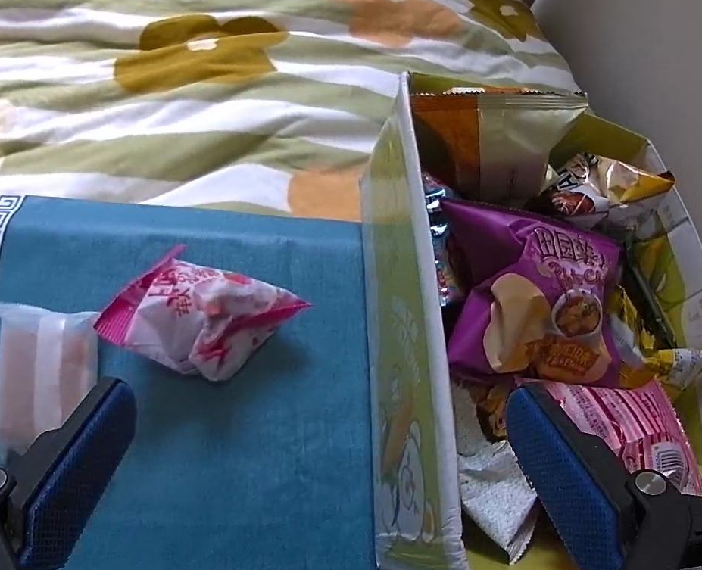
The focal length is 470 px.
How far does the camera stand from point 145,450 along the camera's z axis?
261 mm

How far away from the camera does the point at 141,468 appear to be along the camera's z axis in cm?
25.6

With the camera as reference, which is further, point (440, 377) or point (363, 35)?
point (363, 35)

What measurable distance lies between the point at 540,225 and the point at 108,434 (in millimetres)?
231

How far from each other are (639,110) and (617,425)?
87.6 cm

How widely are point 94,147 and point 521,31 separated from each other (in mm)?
970

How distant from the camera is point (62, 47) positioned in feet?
2.014

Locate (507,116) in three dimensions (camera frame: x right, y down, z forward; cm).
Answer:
(9.4, -9.8, 25.1)

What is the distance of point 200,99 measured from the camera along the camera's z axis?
0.602 meters

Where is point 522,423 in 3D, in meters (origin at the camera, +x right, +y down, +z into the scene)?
(0.044, 0.036, 0.110)

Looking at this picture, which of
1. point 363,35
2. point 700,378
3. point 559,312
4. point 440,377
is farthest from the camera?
point 363,35

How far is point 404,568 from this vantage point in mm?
215

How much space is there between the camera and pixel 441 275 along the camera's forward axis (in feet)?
0.871

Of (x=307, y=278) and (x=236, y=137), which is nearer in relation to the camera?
(x=307, y=278)

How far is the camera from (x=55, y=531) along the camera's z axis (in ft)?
0.216

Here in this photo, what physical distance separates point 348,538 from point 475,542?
0.089 m

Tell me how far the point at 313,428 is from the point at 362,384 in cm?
4.6

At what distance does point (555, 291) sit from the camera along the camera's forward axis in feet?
0.742

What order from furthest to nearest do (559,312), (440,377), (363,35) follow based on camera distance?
1. (363,35)
2. (559,312)
3. (440,377)

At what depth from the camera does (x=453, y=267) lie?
0.270 m

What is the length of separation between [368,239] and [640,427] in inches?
8.84

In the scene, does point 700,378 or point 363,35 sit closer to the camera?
point 700,378

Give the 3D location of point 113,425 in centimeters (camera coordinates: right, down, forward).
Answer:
(-5.5, 3.4, 9.6)
